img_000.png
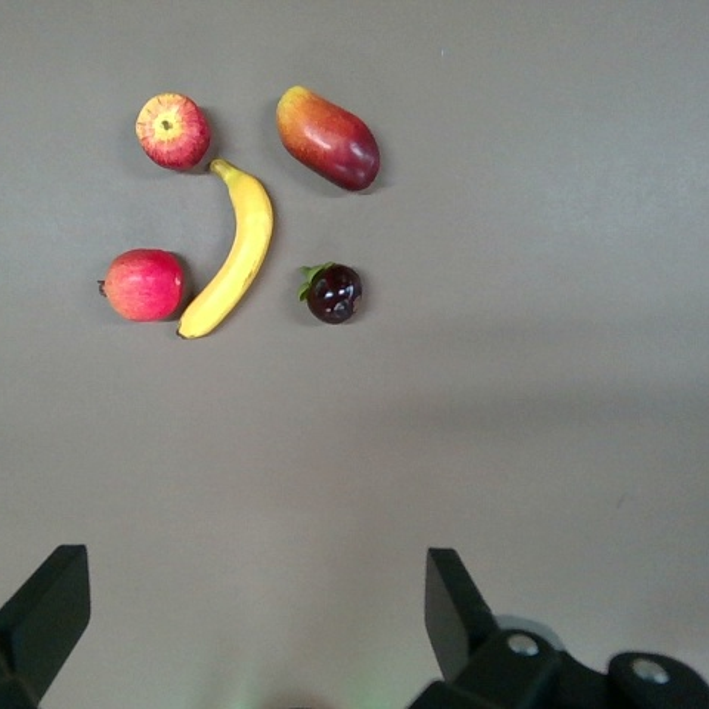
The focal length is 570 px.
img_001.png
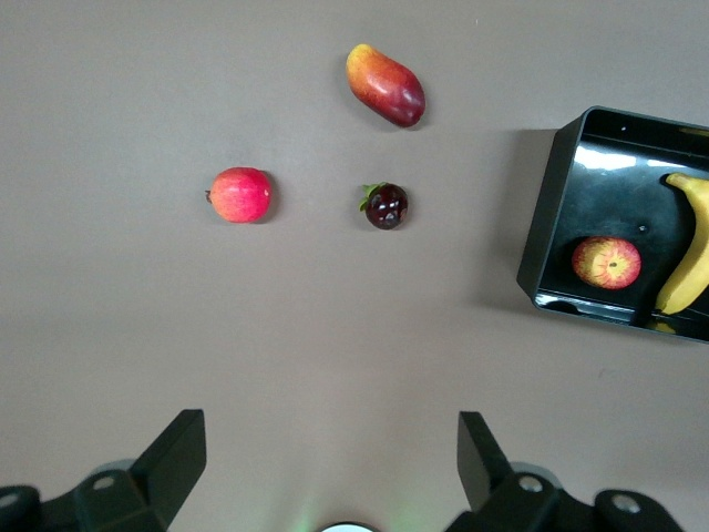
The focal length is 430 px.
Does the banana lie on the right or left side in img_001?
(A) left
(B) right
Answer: B
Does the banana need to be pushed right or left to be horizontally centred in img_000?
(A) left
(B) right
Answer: B
